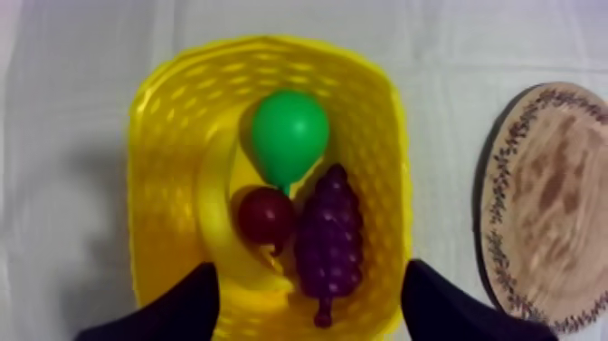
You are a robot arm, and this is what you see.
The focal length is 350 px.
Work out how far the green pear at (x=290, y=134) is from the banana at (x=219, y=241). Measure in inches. 4.5 inches
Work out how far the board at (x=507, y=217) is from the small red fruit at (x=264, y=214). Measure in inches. 9.8 inches
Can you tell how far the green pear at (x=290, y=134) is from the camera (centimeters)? 27.3 centimeters
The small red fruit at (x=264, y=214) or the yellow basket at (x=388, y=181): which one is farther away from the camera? the small red fruit
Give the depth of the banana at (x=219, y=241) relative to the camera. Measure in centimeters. 30.0 centimeters
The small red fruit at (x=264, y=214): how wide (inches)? 1.9 inches
